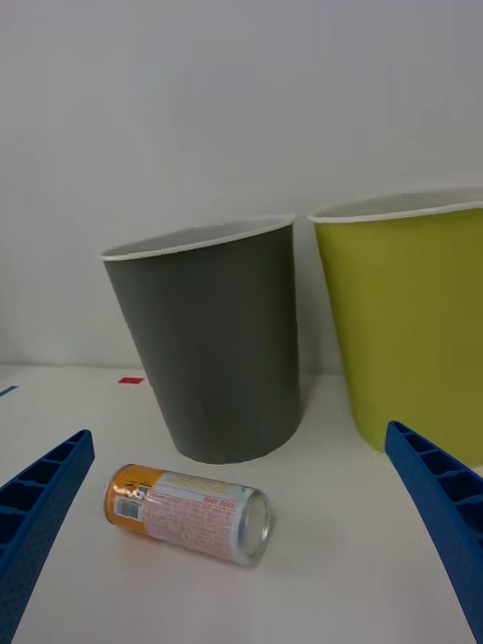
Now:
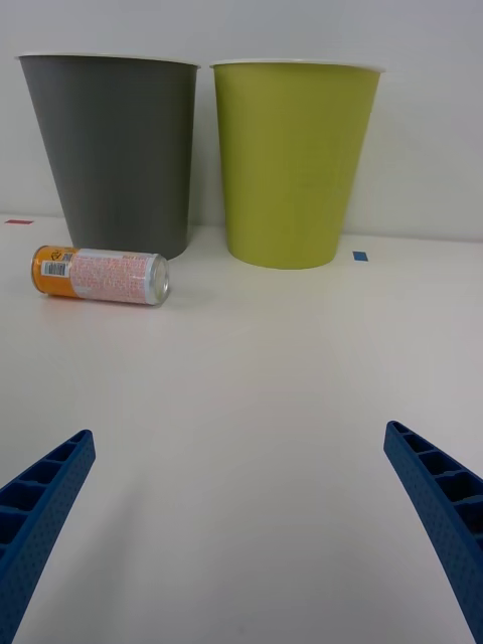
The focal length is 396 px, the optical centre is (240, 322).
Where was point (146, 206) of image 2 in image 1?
[242, 396]
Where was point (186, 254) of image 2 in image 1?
[299, 434]
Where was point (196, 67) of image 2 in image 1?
[292, 224]
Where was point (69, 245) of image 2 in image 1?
hidden
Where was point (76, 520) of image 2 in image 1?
out of view
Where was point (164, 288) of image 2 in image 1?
[263, 534]
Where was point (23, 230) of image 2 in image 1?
[129, 394]
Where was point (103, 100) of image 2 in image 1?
[179, 295]
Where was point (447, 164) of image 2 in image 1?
out of view
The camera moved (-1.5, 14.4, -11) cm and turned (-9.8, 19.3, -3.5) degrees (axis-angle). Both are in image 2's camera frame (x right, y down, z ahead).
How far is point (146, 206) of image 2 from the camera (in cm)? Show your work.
In image 1: (242, 396)
Lens distortion: small
With the camera's turn undone = (242, 396) rotated by (9.8, -19.3, 3.5) degrees = (102, 325)
Disparity in y = 325 − 206 = 119 px
Pixels from centre = 325 − 322 = 3 px
Depth = (focal length × move down − pixels from centre × move ahead) ÷ disparity = (396 × 14.4 − 3 × (-11)) ÷ 119 = (5702.4 − (-33)) ÷ 119 = 5735.4 ÷ 119 = 48.2 cm
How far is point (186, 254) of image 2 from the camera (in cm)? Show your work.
In image 1: (299, 434)
Lens distortion: small
With the camera's turn undone = (299, 434) rotated by (9.8, -19.3, 3.5) degrees = (160, 363)
Disparity in y = 363 − 254 = 109 px
Pixels from centre = 363 − 322 = 41 px
Depth = (focal length × move down − pixels from centre × move ahead) ÷ disparity = (396 × 14.4 − 41 × (-11)) ÷ 109 = (5702.4 − (-451)) ÷ 109 = 6153.4 ÷ 109 = 56.5 cm
